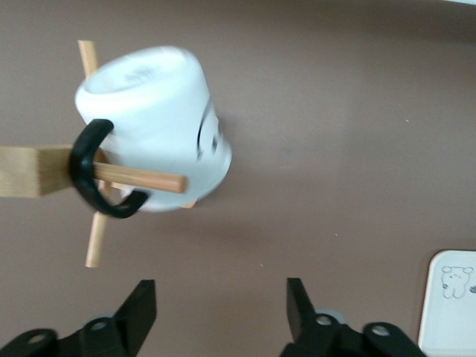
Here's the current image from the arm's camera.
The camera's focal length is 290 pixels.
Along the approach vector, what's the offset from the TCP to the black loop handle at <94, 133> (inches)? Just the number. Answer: 0.4
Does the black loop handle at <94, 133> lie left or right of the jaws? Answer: left
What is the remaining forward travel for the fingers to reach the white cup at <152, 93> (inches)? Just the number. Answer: 0.6
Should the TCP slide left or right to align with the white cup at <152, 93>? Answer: left
